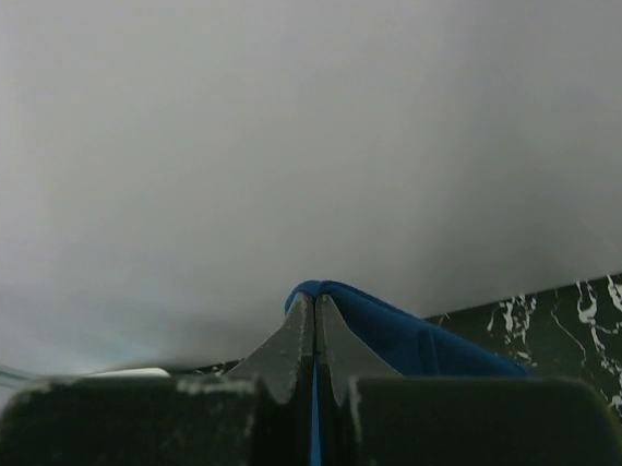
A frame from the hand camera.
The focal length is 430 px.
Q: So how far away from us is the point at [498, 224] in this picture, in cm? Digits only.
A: 42.3
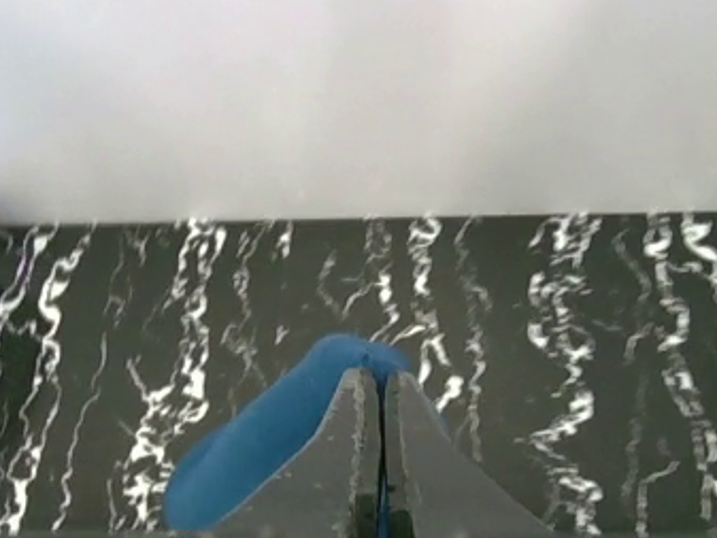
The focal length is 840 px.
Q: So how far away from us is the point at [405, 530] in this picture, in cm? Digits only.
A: 7.9
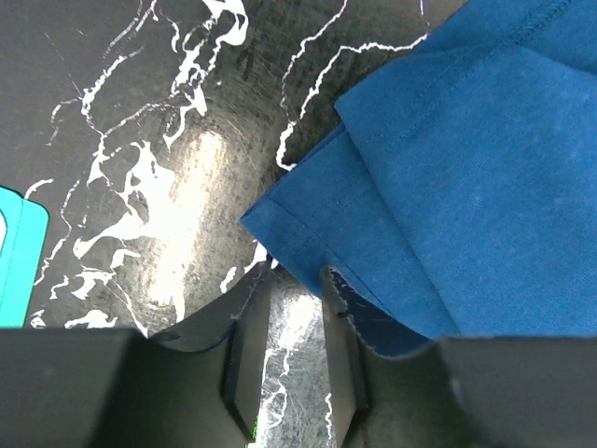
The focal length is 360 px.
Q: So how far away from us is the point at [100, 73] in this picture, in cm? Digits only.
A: 13.6
